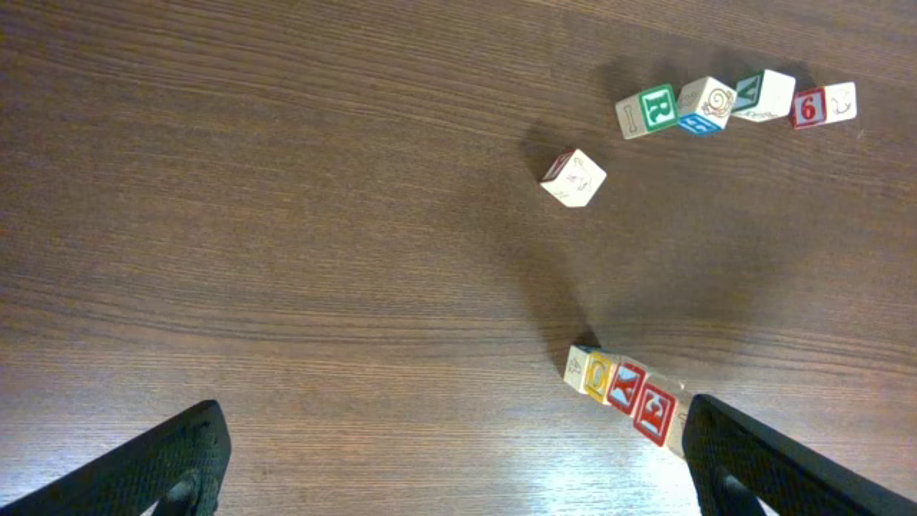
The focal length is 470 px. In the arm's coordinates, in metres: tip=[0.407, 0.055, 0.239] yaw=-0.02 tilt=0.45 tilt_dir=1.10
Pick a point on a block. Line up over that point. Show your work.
Block: at (575, 177)
Where the gripper would land: (387, 287)
Offset right in the image: about 0.131 m
Offset up in the image: about 0.081 m
Image right, in the arm's axes = (cos(yaw), sin(yaw)) = (cos(-0.02), sin(-0.02)) = (1.000, -0.020)
Image up, in the arm's axes = (-sin(yaw), cos(yaw)) = (0.020, 1.000)
Move = offset right * image right + offset up * image up = 0.131 * (1.000, -0.020) + 0.081 * (0.020, 1.000) = (0.133, 0.078) m
New position = tip + move = (0.407, 0.055) + (0.133, 0.078) = (0.540, 0.133) m
Distance to move = sqrt(0.133^2 + 0.078^2) = 0.154 m
Lined up already (within 0.02 m)? 0.154 >= 0.02, so no
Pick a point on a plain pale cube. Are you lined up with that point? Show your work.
Plain pale cube: at (578, 357)
Where the gripper would land: (387, 287)
Offset right in the image: about 0.145 m
Offset up in the image: about -0.055 m
Image right, in the arm's axes = (cos(yaw), sin(yaw)) = (cos(-0.02), sin(-0.02)) = (1.000, -0.020)
Image up, in the arm's axes = (-sin(yaw), cos(yaw)) = (0.020, 1.000)
Move = offset right * image right + offset up * image up = 0.145 * (1.000, -0.020) + (-0.055) * (0.020, 1.000) = (0.144, -0.058) m
New position = tip + move = (0.407, 0.055) + (0.144, -0.058) = (0.551, -0.003) m
Distance to move = sqrt(0.144^2 + (-0.058)^2) = 0.155 m
Lined up (within 0.02 m)? 0.155 >= 0.02, so no
